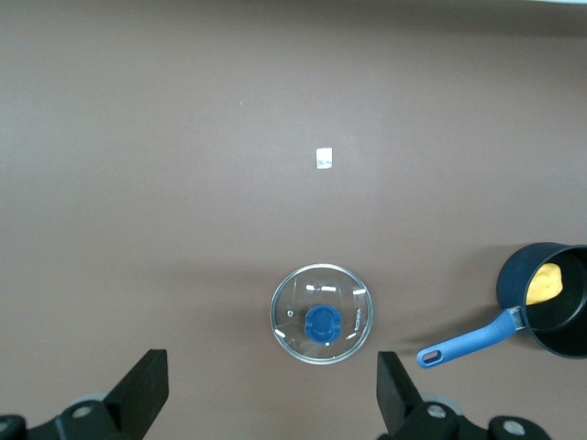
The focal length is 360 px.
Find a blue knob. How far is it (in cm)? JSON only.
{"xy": [323, 318], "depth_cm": 54.9}
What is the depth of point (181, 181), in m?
0.579
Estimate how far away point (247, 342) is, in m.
0.599
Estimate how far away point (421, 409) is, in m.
0.107
